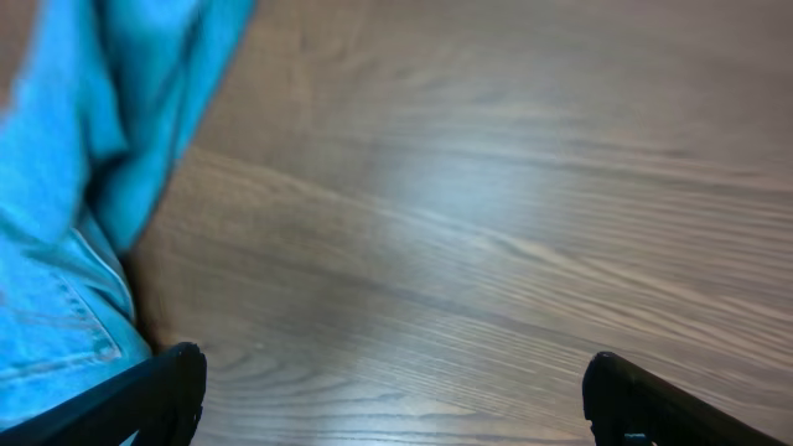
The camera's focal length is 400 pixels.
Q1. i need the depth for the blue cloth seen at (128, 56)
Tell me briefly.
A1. About 30.7 cm from the camera.

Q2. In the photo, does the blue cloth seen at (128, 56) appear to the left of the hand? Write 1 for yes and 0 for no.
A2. 1

